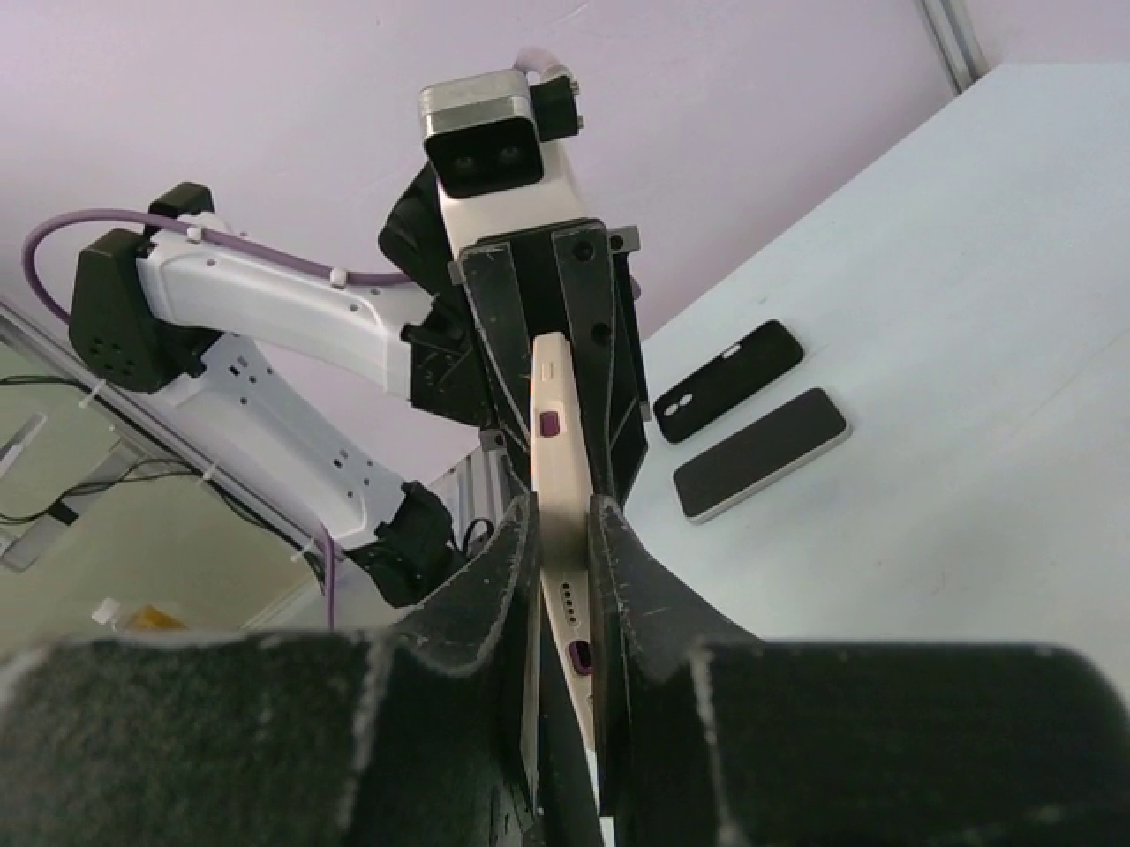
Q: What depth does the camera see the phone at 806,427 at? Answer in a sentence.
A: I'd estimate 21.6 in.
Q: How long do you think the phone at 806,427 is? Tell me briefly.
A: Around 5.7 in long.
